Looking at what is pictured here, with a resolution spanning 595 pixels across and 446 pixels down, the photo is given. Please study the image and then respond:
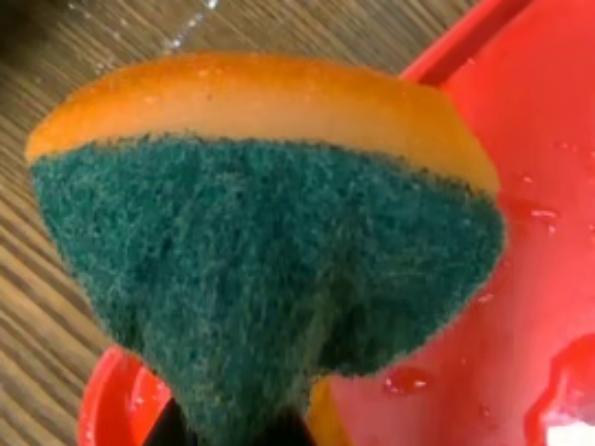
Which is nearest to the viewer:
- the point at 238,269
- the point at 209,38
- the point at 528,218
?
the point at 238,269

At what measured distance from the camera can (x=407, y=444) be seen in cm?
24.1

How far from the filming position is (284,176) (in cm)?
7.7

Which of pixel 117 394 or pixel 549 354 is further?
pixel 549 354

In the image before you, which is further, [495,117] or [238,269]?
[495,117]

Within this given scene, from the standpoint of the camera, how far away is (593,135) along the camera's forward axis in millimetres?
220

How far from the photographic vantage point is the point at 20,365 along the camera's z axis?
8.68 inches

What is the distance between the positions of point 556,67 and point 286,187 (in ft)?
0.530

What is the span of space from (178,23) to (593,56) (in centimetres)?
12.1

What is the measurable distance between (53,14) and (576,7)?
149mm

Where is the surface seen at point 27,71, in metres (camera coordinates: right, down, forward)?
(-0.078, -0.043, 0.196)

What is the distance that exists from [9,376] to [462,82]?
0.165 meters

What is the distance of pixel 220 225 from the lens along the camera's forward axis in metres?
0.076

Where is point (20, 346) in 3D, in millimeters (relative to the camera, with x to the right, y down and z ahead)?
(-87, 39, 219)

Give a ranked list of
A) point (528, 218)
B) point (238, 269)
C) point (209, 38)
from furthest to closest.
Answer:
point (528, 218) → point (209, 38) → point (238, 269)

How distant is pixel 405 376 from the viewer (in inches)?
9.22

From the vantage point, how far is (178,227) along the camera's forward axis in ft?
0.253

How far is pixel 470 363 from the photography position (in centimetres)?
23.6

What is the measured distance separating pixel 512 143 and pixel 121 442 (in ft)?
0.494

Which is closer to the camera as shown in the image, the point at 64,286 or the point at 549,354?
the point at 64,286

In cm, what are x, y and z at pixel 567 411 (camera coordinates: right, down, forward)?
(8.7, 6.1, 24.5)

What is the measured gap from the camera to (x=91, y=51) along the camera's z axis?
197 millimetres
